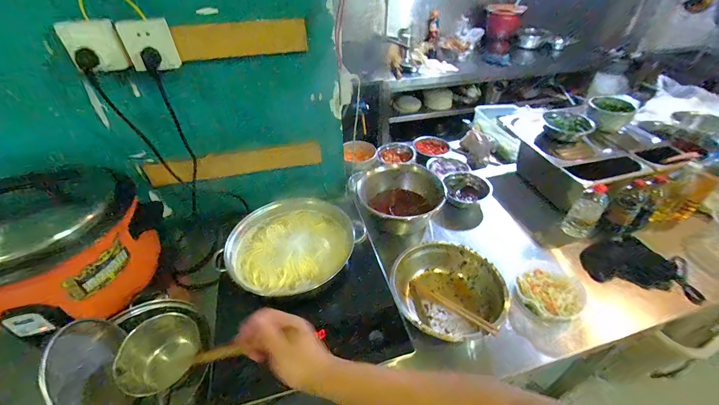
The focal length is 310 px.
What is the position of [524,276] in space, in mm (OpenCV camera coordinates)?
(409, 183, 778)

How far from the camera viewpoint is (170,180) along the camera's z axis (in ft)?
2.843

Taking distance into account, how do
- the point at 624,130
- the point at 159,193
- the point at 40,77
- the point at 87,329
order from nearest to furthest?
the point at 87,329 → the point at 40,77 → the point at 159,193 → the point at 624,130

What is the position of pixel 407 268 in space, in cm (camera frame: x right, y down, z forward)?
(11.9, 16.6, 78.7)

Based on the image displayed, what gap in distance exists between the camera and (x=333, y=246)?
695 mm

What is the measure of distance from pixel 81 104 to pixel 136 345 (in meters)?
0.559

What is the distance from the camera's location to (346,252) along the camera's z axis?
67.4 cm

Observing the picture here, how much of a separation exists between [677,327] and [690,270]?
198 mm

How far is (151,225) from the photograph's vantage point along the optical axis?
2.810 feet

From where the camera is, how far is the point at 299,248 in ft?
2.231

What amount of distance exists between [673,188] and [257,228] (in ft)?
4.055

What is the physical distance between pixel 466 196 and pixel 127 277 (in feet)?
3.205

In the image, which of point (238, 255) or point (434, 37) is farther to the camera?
point (434, 37)

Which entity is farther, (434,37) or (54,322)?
(434,37)

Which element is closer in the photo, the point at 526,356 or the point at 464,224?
the point at 526,356

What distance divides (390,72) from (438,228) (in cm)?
148.6

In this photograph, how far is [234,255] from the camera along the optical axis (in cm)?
67.9

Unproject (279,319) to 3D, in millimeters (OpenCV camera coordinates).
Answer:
(-106, 155, 417)

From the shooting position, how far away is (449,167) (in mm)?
1280

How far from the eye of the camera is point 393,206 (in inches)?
39.75

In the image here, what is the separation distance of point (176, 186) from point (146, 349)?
43.7 cm

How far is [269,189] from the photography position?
0.969 m

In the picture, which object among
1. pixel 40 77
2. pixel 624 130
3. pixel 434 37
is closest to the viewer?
pixel 40 77
